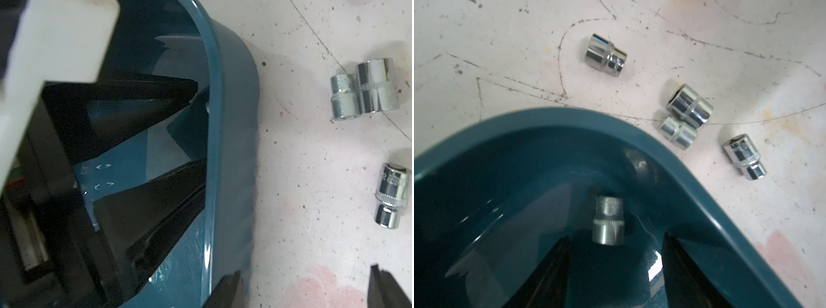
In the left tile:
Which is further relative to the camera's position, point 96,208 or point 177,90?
point 177,90

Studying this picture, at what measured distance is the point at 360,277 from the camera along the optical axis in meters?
0.177

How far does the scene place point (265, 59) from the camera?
19.5 cm

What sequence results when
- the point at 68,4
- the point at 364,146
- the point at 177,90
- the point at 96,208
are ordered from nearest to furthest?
the point at 68,4, the point at 96,208, the point at 364,146, the point at 177,90

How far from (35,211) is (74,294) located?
1.31 inches

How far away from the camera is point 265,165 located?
0.203 meters

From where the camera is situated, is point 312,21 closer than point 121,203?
No

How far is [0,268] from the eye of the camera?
135 millimetres

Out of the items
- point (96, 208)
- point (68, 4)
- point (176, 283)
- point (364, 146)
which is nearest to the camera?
point (68, 4)

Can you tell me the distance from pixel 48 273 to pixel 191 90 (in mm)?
109

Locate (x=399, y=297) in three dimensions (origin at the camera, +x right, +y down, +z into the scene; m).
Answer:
(0.048, 0.034, 0.075)

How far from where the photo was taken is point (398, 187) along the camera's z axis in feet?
0.480

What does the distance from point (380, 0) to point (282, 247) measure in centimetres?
14.9

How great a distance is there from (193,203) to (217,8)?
117 mm

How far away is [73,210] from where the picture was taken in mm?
157

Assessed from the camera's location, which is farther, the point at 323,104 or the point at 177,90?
the point at 177,90

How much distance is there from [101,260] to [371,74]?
140mm

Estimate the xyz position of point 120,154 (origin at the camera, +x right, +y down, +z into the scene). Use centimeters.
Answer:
(-5.8, -0.1, 26.7)

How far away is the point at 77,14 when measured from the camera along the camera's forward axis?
0.090 metres

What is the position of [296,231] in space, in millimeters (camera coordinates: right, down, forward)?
(56, 44, 197)

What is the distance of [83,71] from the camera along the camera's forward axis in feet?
0.341

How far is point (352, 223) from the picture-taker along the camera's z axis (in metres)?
0.176

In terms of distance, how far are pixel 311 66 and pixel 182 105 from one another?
85mm
